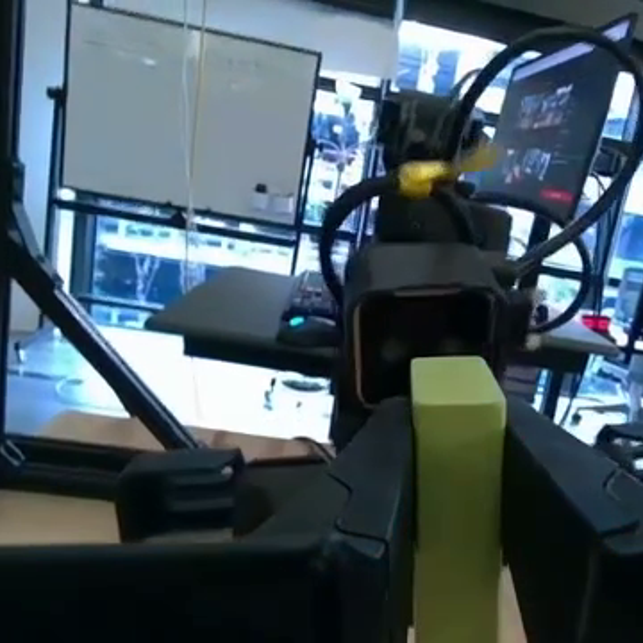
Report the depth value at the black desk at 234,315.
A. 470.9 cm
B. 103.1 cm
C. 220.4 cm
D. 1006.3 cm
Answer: B.
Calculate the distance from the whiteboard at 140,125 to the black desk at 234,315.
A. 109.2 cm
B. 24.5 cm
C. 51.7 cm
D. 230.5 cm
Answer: D.
